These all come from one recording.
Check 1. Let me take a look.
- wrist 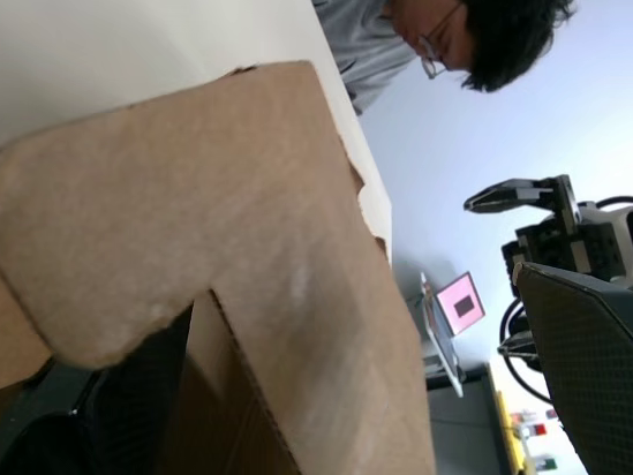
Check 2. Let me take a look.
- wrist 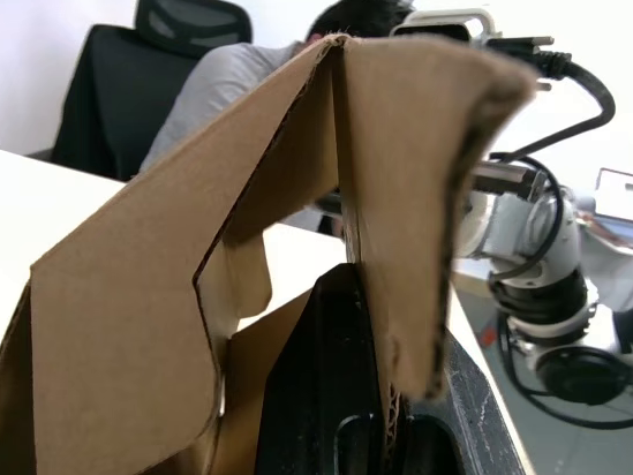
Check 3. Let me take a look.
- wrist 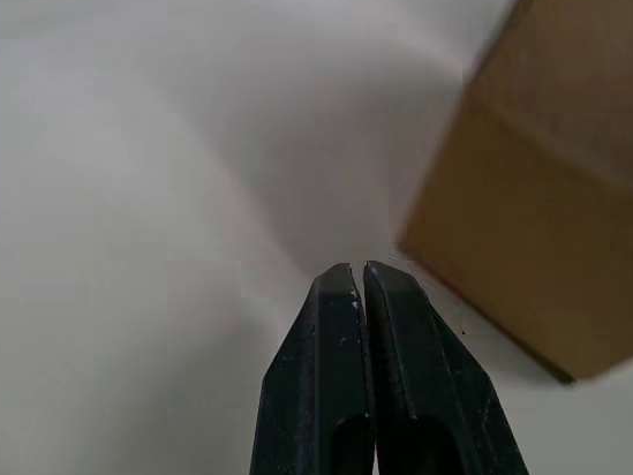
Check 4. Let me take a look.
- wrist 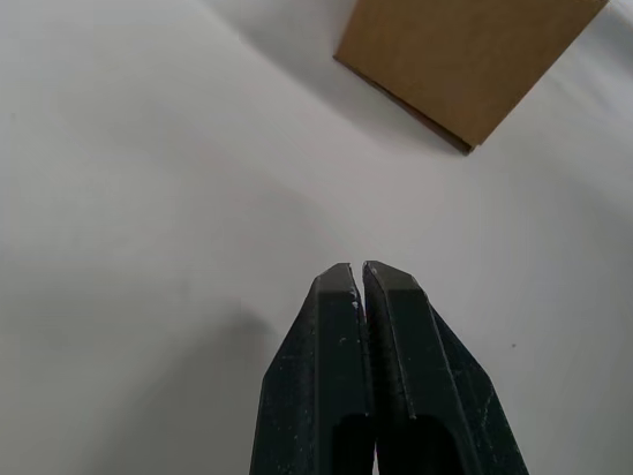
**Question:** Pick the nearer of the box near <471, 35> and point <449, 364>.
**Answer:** point <449, 364>

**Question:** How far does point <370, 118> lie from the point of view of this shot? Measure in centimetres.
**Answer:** ~16.6 centimetres

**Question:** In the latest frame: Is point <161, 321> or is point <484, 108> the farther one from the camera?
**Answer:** point <484, 108>

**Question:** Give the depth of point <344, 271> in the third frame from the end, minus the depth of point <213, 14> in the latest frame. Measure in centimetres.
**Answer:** -7.8 centimetres

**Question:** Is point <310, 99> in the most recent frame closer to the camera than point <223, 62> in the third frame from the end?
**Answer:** yes

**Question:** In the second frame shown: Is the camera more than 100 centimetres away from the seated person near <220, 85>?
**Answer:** no

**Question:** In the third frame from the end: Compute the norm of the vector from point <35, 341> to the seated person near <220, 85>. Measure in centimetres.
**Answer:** ~83.1 centimetres

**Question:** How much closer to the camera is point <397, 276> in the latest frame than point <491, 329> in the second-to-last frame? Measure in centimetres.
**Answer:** 3.8 centimetres

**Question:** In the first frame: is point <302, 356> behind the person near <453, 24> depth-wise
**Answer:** no

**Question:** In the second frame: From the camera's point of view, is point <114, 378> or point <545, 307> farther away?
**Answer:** point <545, 307>

